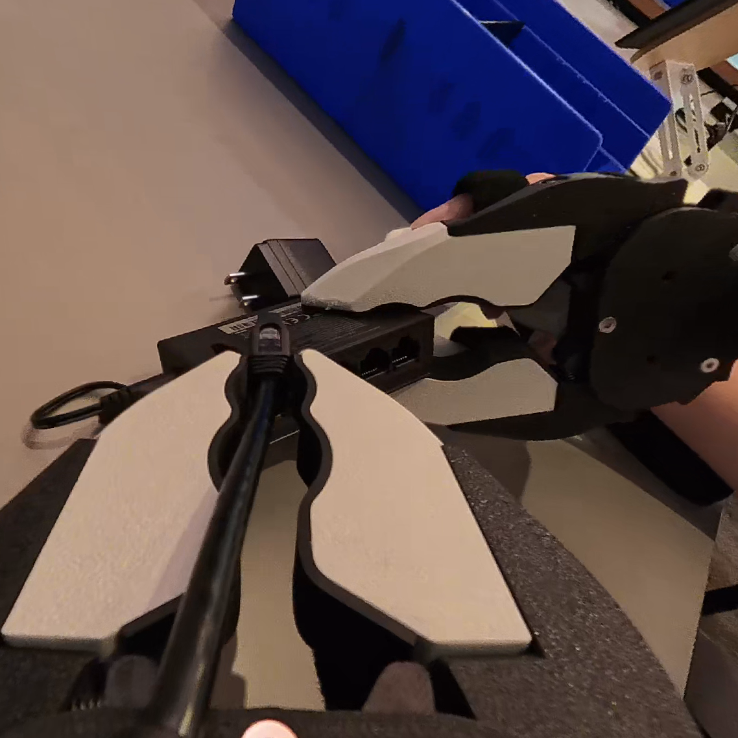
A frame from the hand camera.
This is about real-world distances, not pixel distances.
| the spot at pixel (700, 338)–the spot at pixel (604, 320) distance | 3 centimetres |
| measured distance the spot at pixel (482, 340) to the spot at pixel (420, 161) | 20 centimetres |
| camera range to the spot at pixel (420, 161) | 37 centimetres |
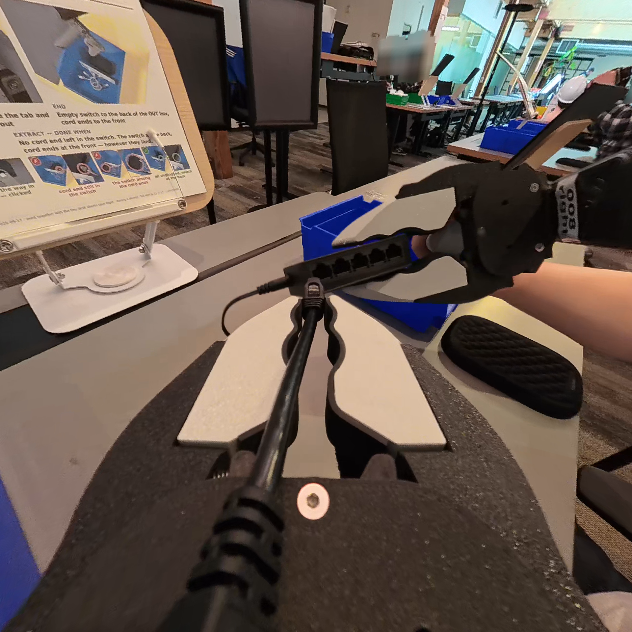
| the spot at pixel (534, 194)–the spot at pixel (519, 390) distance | 28 centimetres |
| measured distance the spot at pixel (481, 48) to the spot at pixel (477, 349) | 736 centimetres |
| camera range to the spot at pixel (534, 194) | 18 centimetres |
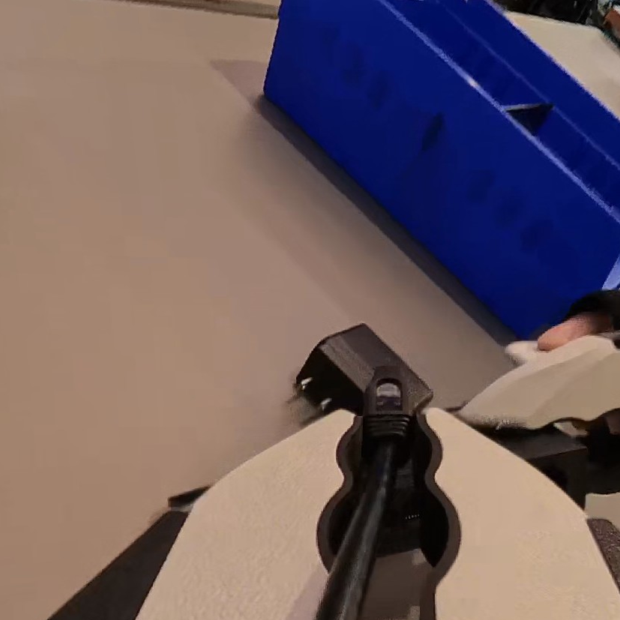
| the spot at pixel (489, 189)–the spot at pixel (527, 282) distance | 6 centimetres |
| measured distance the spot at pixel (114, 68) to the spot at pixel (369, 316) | 22 centimetres |
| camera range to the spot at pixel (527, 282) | 39 centimetres |
